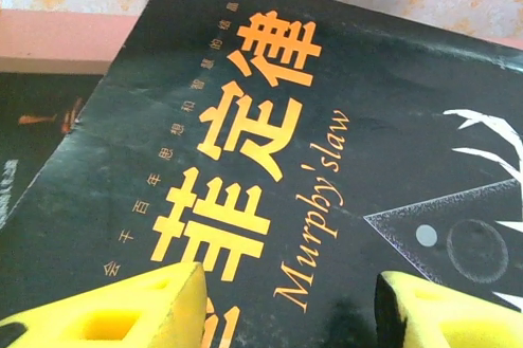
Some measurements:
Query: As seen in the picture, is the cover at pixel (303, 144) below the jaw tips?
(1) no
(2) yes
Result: 1
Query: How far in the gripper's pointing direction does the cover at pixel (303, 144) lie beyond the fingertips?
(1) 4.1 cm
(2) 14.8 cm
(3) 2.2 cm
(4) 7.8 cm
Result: 1
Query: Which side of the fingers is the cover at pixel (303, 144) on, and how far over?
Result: right by 0.4 cm
